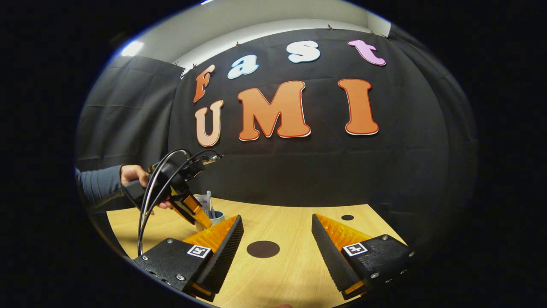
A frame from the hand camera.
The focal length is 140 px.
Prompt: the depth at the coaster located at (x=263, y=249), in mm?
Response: Roughly 293 millimeters.

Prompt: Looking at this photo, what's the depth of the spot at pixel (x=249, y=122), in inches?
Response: Roughly 26.8 inches.

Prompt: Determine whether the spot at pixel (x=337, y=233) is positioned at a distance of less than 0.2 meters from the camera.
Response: Yes.

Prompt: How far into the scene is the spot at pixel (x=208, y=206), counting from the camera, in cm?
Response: 37.0 centimeters, roughly.

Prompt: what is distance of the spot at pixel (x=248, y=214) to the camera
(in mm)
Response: 561 millimeters or so.

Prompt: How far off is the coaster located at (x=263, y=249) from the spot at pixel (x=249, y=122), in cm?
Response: That's roughly 63.0 centimeters.

